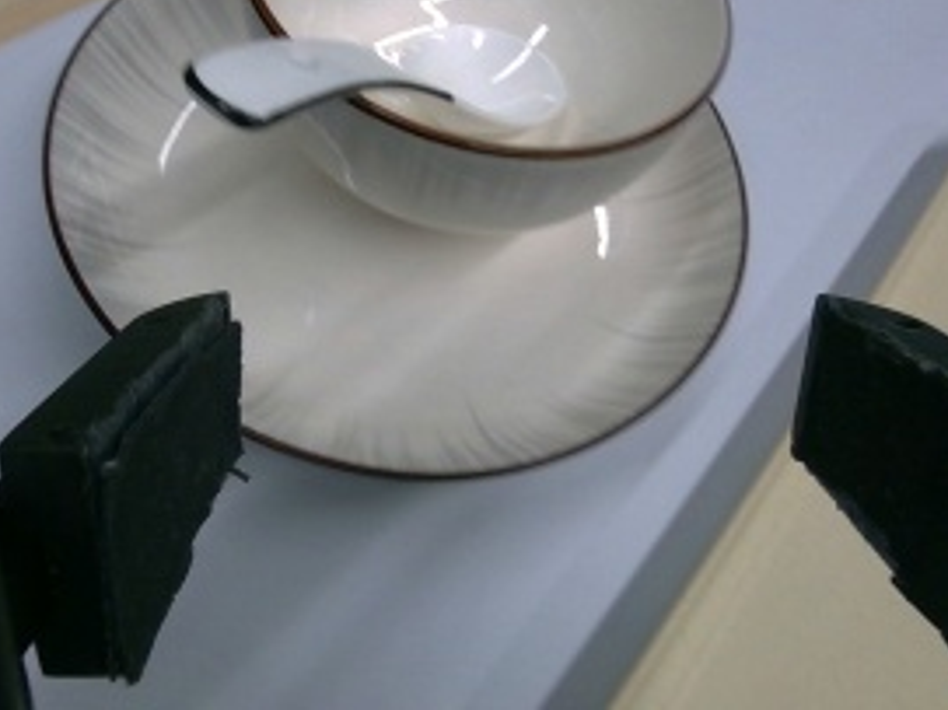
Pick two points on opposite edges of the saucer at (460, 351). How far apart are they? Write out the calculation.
Physical size ≈ 16.6 cm
Edges: (50, 117), (702, 352)
Apparent size = √((702 − 50)² + (352 − 117)²) = 693 px
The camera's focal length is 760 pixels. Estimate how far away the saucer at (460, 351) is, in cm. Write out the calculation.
Depth = focal length × physical size ÷ apparent size = 760 × 16.6 ÷ 693 = 18.2 cm
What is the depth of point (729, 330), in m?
0.228
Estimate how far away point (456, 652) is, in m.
0.170
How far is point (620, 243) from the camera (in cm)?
22.1
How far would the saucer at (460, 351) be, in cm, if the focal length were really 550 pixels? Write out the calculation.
Depth = focal length × physical size ÷ apparent size = 550 × 16.6 ÷ 693 = 13.2 cm
